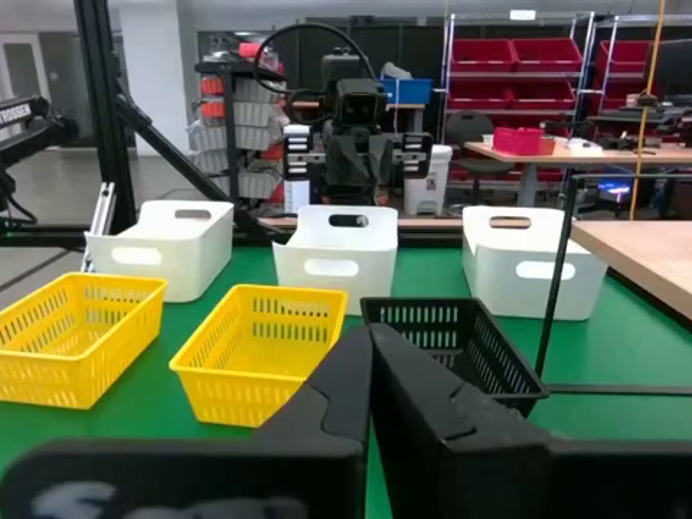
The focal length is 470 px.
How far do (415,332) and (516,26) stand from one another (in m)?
4.57

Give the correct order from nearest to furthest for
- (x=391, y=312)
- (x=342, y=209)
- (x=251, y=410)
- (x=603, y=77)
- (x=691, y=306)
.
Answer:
1. (x=691, y=306)
2. (x=251, y=410)
3. (x=391, y=312)
4. (x=342, y=209)
5. (x=603, y=77)

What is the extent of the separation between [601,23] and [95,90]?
185.79 inches

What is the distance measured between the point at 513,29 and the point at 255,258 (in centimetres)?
439.7

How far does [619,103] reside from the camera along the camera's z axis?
13.493 ft

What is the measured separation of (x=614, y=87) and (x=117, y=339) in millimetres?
4726

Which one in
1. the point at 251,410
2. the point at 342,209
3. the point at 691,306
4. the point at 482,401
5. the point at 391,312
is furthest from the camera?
the point at 342,209

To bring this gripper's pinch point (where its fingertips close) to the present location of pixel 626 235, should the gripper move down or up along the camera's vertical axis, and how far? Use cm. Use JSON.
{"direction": "up", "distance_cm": 3.5}

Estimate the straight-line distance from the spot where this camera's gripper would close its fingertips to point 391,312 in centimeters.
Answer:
33.5

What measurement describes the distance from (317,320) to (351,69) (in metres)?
0.33

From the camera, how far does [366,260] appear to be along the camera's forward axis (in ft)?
1.61

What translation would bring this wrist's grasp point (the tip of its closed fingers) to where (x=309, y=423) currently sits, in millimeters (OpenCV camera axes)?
(-9, 2, -49)

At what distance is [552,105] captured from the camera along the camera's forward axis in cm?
407.6

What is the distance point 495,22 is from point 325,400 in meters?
4.80

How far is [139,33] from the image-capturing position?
440.7 cm

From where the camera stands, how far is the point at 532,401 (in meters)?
0.31

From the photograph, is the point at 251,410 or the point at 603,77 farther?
the point at 603,77

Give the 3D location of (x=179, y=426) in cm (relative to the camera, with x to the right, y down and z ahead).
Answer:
(-12.8, 12.7, 34.7)

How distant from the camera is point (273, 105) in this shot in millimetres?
2725

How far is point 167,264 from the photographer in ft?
1.72

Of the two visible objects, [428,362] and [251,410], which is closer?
[428,362]

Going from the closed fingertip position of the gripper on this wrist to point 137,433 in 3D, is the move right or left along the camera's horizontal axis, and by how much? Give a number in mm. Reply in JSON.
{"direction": "left", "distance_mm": 161}

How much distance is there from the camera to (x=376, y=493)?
297mm

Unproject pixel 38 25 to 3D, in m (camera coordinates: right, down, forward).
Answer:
(-2.910, -2.215, 4.210)

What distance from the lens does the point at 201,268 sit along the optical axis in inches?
21.38

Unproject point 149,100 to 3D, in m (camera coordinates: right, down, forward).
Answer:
(-1.983, -1.602, 4.567)
